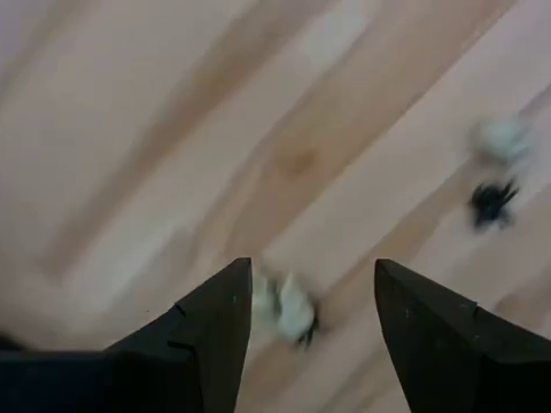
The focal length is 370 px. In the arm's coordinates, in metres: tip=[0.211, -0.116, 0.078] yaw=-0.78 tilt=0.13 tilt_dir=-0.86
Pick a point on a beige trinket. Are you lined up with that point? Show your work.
Beige trinket: at (286, 310)
Where the gripper would land: (279, 187)
Offset right in the image ≈ 0.001 m
Offset up in the image ≈ -0.066 m
Image right, in the arm's axes = (cos(yaw), sin(yaw)) = (cos(-0.78), sin(-0.78)) = (0.711, -0.703)
Image up, in the arm's axes = (-sin(yaw), cos(yaw)) = (0.703, 0.711)
Move = offset right × image right + offset up × image up = 0.001 × (0.711, -0.703) + (-0.066) × (0.703, 0.711) = (-0.046, -0.048) m
New position = tip + move = (0.211, -0.116) + (-0.046, -0.048) = (0.165, -0.164) m
Length of the move = √((-0.046)² + (-0.048)²) = 0.066 m
Lined up (within 0.02 m)? 0.066 ≥ 0.02, so no
